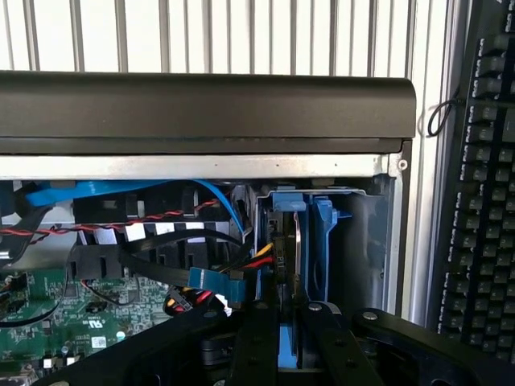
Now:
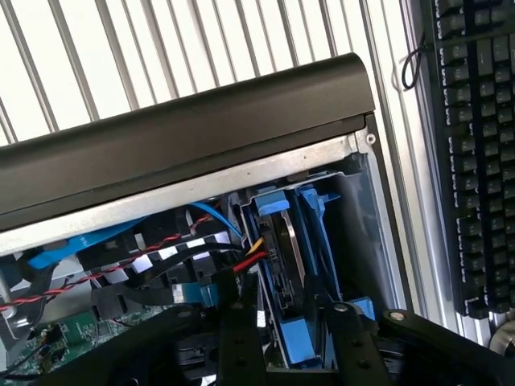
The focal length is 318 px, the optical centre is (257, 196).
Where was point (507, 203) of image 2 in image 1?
[498, 270]
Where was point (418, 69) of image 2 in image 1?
[445, 120]
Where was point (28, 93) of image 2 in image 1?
[65, 36]
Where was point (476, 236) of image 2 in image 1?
[461, 294]
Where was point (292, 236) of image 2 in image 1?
[298, 242]
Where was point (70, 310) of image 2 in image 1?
[40, 264]
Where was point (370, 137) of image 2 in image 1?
[402, 162]
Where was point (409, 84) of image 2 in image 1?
[433, 131]
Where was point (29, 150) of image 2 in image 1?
[66, 81]
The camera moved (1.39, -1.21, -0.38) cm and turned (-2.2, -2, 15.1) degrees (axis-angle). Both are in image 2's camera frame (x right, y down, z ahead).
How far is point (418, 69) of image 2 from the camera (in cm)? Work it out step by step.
Match in image 1: (445, 120)
Lens distortion: small
With the camera's turn undone = (445, 120) rotated by (2.2, 2, -15.1) degrees = (434, 56)
Shift in x = 434 - 418 = 16 px
Pixels from centre = 434 - 257 = 177 px
Depth = (focal length * move right - pixels from centre * move ahead) / shift = (318 * 1.39 - 177 * (-0.38)) / 16 = (442.02 - (-67.26)) / 16 = 509.28 / 16 = 31.8 cm
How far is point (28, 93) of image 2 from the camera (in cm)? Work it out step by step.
Match in image 1: (65, 36)
Lens distortion: small
With the camera's turn undone = (65, 36) rotated by (2.2, 2, -15.1) degrees = (41, 79)
Shift in y = 79 - 93 = -14 px
Pixels from centre = 79 - 196 = -117 px
Depth = (focal length * move down - pixels from centre * move ahead) / shift = (318 * (-1.21) - (-117) * (-0.38)) / (-14) = (-384.78 - 44.46) / (-14) = -429.24 / (-14) = 30.7 cm
